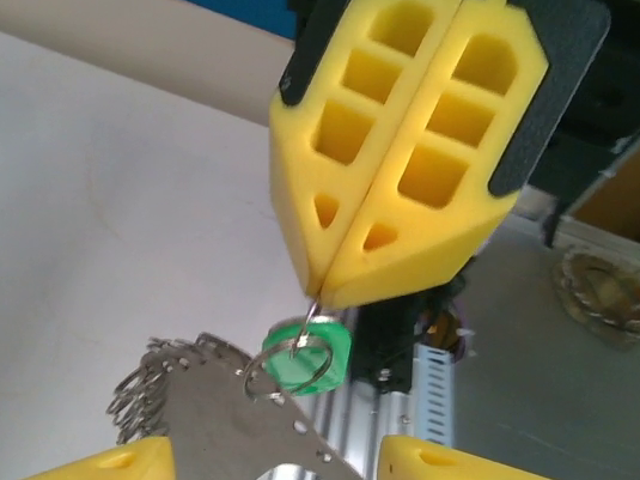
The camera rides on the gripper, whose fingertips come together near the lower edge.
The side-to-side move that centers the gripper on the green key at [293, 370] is 0.4 cm right.
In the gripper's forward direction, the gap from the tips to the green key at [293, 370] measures 2.8 cm.
